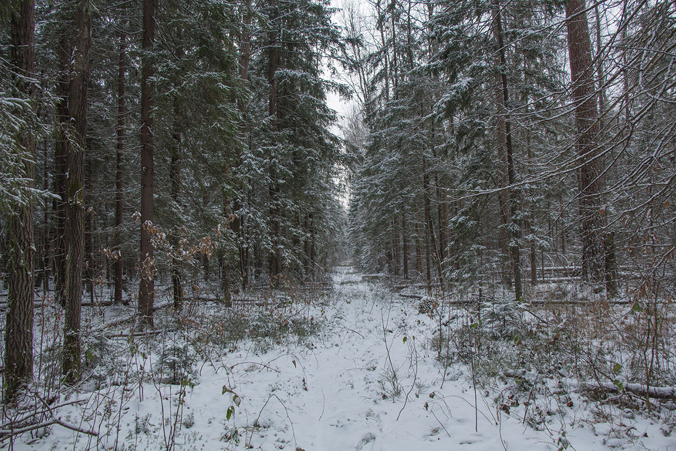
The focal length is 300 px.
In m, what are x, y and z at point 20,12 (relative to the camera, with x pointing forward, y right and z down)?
(3.56, -3.78, -2.54)

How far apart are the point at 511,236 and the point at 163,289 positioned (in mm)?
13729

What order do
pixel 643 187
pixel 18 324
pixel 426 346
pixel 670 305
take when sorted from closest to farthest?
pixel 643 187, pixel 18 324, pixel 670 305, pixel 426 346

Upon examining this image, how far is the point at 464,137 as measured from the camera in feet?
29.1

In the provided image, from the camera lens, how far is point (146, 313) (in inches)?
249

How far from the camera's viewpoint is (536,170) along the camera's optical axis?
366 cm

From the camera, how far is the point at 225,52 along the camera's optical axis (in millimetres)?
7020

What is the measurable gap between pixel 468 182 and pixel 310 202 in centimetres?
793

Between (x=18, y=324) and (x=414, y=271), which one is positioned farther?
(x=414, y=271)

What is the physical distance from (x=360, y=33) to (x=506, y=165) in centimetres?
1390

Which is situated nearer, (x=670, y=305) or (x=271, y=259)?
(x=670, y=305)

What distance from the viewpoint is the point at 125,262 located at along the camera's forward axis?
14852 millimetres

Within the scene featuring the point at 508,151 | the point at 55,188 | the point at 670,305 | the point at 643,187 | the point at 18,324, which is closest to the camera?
the point at 643,187

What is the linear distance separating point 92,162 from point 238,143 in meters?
9.13

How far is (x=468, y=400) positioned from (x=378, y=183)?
1115 centimetres

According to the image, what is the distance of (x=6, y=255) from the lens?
10.9ft

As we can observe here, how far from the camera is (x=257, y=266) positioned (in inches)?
657

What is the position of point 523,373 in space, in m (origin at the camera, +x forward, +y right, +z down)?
(4.04, 2.50, 1.99)

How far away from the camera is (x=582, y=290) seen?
16.7 feet

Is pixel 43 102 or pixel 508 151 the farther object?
pixel 508 151

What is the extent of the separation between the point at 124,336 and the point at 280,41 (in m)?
11.7

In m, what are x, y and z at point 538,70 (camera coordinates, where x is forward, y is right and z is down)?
(8.11, 5.44, -4.21)

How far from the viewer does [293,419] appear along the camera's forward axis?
3637mm
